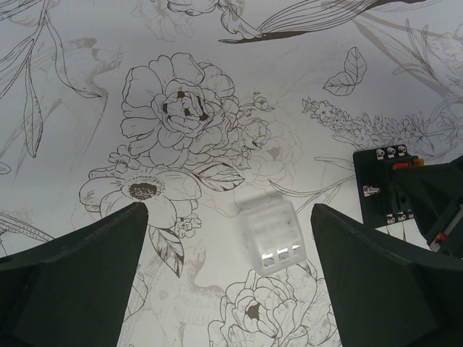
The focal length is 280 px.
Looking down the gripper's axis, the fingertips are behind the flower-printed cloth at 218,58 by 6.8 inches.
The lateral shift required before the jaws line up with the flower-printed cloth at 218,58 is 0.3 inches left.
